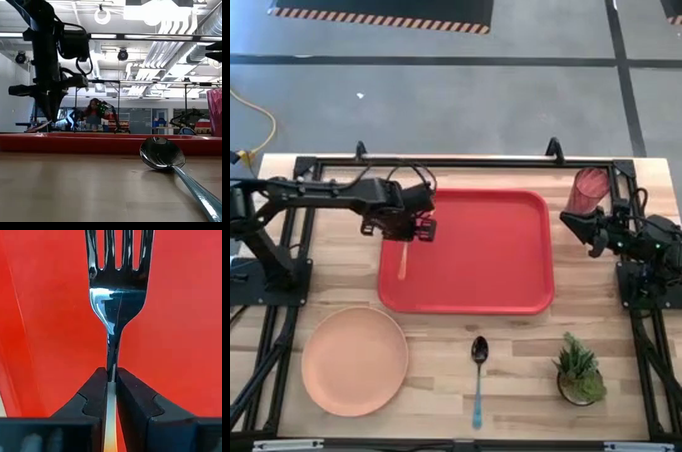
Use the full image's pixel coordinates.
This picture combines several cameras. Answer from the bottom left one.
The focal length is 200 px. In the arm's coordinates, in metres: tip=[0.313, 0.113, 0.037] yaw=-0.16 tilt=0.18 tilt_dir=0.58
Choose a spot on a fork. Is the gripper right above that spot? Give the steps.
Fork: pixel (115, 298)
Going straight down, the gripper lands at: (99, 353)
Gap right in the image ≈ -0.001 m
Gap up in the image ≈ 0.042 m
Image right, in the arm's axes = (cos(yaw), sin(yaw)) = (cos(-0.16), sin(-0.16)) = (0.987, -0.159)
Image up, in the arm's axes = (-sin(yaw), cos(yaw)) = (0.159, 0.987)
Move = gap right × image right + gap up × image up = -0.001 × (0.987, -0.159) + 0.042 × (0.159, 0.987) = (0.006, 0.042) m
Goal = tip + move = (0.313, 0.113) + (0.006, 0.042) = (0.319, 0.155) m
Distance to move = √(0.006² + 0.042²) = 0.042 m
Lined up (within 0.02 m)? 0.042 ≥ 0.02, so no
